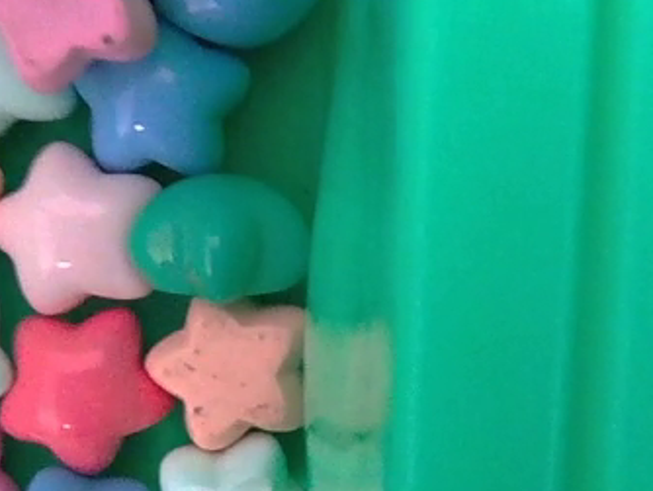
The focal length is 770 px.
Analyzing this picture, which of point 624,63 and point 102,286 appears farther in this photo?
point 102,286

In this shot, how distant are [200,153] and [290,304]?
0.99 inches

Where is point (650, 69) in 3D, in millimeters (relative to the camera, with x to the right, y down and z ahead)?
(19, -10, 45)

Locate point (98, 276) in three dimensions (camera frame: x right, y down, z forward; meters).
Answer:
(-0.032, 0.005, 0.109)

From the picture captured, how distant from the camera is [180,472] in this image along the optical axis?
4.32 inches

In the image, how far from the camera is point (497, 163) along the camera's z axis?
47 mm

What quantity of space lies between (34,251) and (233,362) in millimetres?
32

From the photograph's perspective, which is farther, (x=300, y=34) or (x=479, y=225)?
(x=300, y=34)

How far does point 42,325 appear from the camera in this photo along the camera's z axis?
111 millimetres

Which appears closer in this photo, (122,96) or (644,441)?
(644,441)

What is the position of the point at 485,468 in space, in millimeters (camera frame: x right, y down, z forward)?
(10, 14, 48)

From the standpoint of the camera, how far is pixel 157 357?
0.109m

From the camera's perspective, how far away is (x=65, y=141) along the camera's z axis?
113 millimetres

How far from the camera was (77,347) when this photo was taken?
0.355 ft

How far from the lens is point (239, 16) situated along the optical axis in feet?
0.334

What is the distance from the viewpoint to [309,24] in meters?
0.112

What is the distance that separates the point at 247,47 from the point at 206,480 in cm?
6.2

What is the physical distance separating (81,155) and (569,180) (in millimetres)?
82

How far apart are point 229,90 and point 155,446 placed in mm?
54

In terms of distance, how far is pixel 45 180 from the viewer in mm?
108
